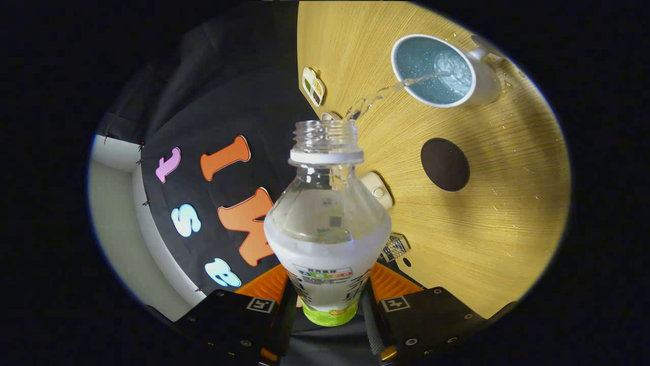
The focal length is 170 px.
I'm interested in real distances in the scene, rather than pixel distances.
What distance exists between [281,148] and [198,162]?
1.542 ft

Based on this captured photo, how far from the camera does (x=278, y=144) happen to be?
0.705m

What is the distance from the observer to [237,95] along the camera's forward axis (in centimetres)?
67.1

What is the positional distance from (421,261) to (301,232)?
57.5 centimetres

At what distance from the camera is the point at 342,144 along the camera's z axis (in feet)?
0.224

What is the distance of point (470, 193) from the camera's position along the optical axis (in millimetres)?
196

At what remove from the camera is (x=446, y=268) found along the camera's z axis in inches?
12.91

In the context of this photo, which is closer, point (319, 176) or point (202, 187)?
point (319, 176)

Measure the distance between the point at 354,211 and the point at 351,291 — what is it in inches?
2.50

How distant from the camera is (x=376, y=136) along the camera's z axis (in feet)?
1.240

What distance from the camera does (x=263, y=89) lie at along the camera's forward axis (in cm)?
68.8

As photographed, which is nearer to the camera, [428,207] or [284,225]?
[284,225]

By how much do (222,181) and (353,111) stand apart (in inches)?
26.13

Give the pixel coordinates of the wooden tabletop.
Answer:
(487,213)

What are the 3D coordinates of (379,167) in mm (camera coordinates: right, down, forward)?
(139, -71, 446)

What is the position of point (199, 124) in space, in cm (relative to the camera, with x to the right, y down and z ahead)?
(-72.9, -41.7, 65.1)

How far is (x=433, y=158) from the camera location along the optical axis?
0.245 meters

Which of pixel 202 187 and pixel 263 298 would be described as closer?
pixel 263 298
